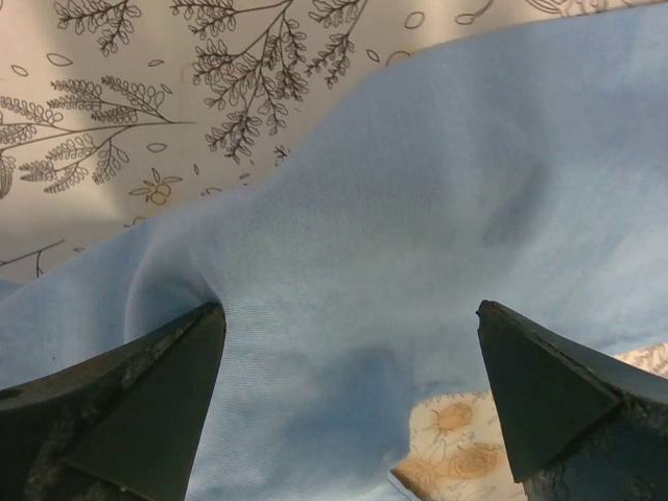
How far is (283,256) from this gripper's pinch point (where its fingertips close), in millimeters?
34

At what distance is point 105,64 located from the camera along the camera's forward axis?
144mm

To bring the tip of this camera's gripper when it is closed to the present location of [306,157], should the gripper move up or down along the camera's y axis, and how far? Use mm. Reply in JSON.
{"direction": "up", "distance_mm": 52}

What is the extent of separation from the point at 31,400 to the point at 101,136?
10.8cm

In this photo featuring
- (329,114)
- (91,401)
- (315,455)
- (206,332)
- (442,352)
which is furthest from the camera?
(315,455)

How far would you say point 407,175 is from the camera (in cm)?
15.8

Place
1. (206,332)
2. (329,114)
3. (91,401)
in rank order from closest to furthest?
1. (91,401)
2. (206,332)
3. (329,114)

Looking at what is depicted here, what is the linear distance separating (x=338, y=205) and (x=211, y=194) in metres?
0.046

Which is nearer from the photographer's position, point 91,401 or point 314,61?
point 91,401

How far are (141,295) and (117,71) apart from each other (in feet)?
0.241

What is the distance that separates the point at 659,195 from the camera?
0.166m

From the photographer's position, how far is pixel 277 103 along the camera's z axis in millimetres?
150

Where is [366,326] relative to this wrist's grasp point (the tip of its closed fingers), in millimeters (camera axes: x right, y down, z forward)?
(9, 12, 43)

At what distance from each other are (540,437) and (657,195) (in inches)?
4.76

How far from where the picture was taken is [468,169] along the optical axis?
15.8 cm

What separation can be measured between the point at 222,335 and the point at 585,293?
0.149 meters

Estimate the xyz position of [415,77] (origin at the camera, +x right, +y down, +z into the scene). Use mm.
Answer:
(27, -56, 146)

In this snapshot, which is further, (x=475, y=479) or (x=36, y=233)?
(x=475, y=479)

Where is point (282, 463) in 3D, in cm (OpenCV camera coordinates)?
(-2.8, 11.5, 24.2)

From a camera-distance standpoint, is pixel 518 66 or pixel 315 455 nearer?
pixel 518 66

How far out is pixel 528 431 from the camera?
0.105 meters

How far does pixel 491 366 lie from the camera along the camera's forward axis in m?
0.134

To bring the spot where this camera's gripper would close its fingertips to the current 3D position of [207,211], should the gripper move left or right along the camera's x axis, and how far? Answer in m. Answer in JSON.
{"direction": "left", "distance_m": 0.048}

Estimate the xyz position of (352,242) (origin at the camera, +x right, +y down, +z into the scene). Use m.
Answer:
(0.007, -0.003, 0.168)

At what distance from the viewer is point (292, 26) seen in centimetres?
14.0

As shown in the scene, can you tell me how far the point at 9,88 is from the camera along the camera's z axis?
0.146m
